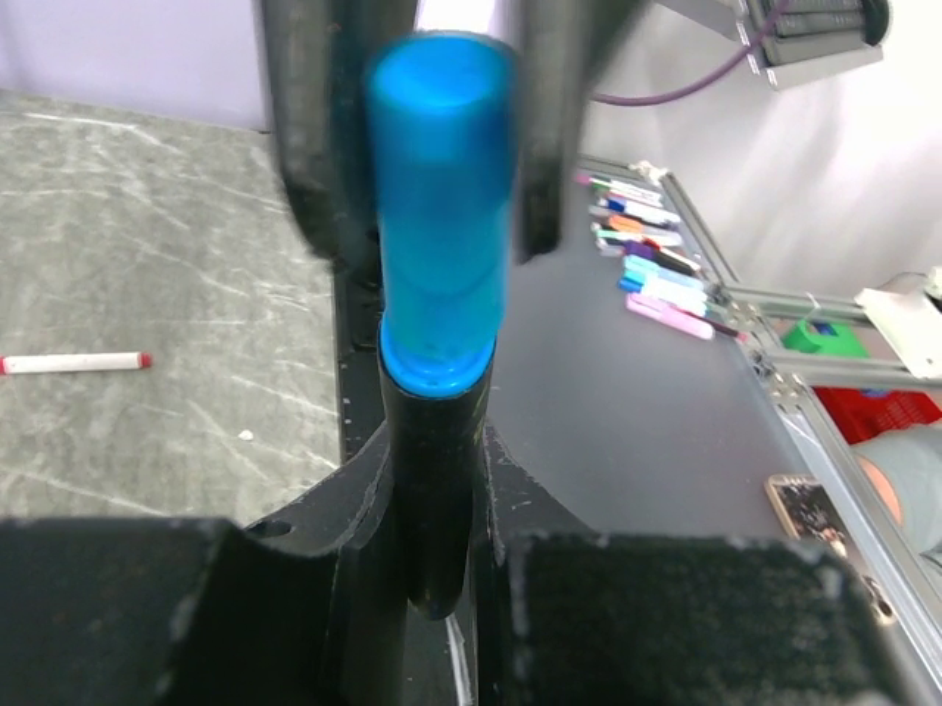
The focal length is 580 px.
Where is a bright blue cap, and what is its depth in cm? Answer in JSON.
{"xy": [439, 88], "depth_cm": 5.3}
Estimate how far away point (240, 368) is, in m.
0.486
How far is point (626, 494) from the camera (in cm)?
52.6
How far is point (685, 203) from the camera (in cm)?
93.5
